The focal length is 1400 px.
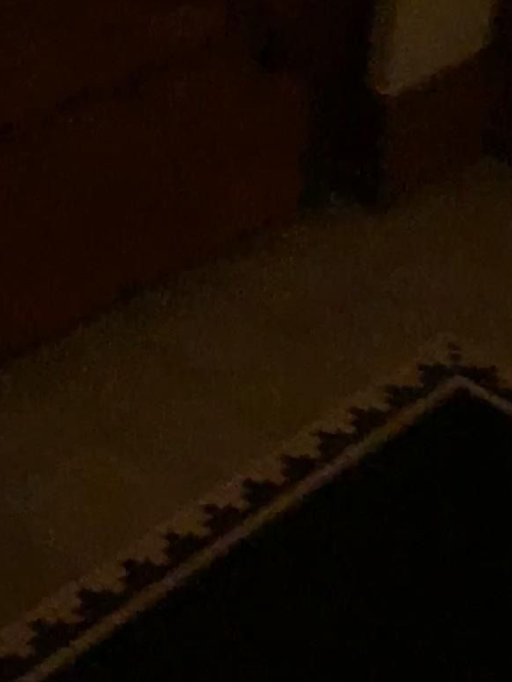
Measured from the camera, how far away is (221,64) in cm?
228

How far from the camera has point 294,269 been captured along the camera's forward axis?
2.50m

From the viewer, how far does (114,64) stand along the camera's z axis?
2102 mm

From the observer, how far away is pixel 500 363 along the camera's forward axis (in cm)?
232

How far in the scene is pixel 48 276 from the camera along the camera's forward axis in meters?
2.20

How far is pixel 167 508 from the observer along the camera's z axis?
2.01 metres
